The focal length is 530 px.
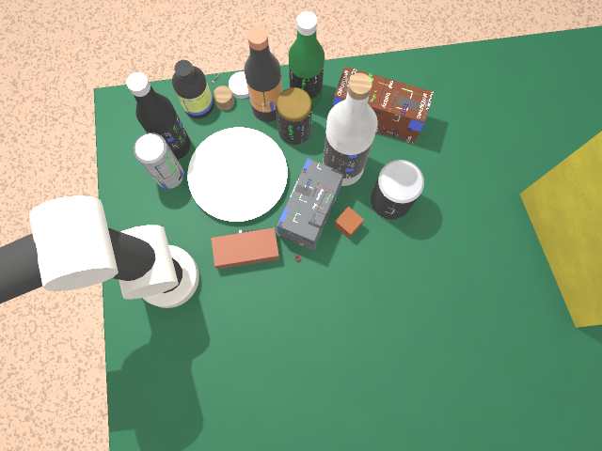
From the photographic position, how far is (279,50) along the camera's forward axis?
1.766 metres

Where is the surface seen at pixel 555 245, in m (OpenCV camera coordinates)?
(0.428, 0.034, 0.888)

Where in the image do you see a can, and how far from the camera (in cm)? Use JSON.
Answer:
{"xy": [158, 160], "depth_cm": 83.7}

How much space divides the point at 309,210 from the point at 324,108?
23.9 cm

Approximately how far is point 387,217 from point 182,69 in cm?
43.0

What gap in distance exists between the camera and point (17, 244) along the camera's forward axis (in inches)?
23.61

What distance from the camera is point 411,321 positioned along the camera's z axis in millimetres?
902

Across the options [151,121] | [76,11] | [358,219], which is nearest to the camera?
[151,121]

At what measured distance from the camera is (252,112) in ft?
3.281

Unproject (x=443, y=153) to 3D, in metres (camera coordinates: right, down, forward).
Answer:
(0.264, -0.133, 0.978)

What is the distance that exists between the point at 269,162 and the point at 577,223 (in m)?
0.518

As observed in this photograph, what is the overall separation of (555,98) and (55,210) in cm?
89.5

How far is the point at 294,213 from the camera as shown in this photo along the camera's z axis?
871mm

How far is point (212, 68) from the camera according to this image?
68.93 inches

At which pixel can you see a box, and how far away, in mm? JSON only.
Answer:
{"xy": [392, 104], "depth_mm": 901}

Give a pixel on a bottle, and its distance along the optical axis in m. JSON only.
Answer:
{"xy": [158, 115], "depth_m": 0.825}

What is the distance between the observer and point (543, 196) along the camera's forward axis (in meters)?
0.882

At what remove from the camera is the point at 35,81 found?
174.1 cm

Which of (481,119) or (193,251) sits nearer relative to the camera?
(193,251)

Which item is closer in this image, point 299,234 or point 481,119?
point 299,234
